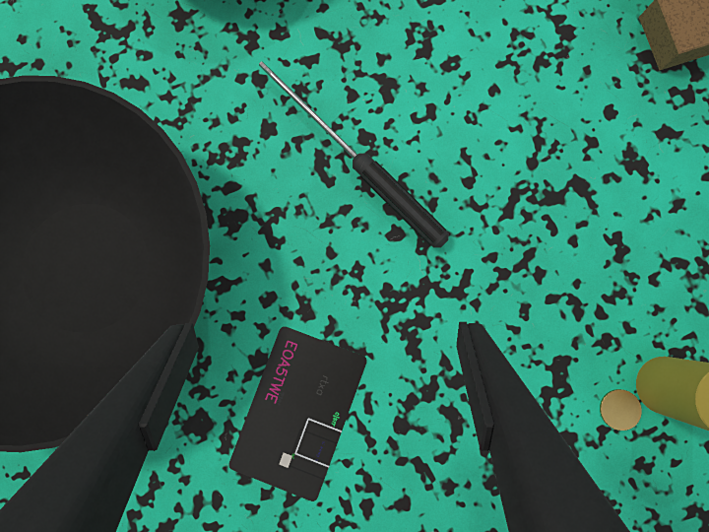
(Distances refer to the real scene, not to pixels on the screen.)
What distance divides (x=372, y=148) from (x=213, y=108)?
0.100 m

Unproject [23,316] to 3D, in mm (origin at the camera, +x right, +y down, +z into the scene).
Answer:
(-193, 30, 293)

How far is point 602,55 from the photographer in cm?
30.3

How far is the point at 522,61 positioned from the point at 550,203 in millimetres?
88

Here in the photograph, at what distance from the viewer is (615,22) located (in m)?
0.304

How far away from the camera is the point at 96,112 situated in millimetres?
266

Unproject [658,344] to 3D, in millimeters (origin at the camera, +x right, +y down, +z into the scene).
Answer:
(172, 44, 286)

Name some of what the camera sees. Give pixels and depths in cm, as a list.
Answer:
- cylinder (676, 389): 24.7 cm
- screwdriver (379, 180): 28.7 cm
- bowl (87, 250): 29.7 cm
- card (297, 413): 28.8 cm
- coin (620, 410): 28.1 cm

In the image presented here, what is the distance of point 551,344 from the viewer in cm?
28.8

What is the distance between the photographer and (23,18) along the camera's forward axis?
31.7 centimetres

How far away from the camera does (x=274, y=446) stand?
0.939 feet

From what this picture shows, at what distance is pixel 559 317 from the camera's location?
0.948 ft

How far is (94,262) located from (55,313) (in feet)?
0.121

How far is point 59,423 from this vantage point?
25.0 centimetres

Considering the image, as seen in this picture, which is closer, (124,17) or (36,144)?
(36,144)

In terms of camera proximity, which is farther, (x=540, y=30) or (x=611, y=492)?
(x=540, y=30)

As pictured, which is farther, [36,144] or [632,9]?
[632,9]

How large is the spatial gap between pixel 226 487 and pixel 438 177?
216mm
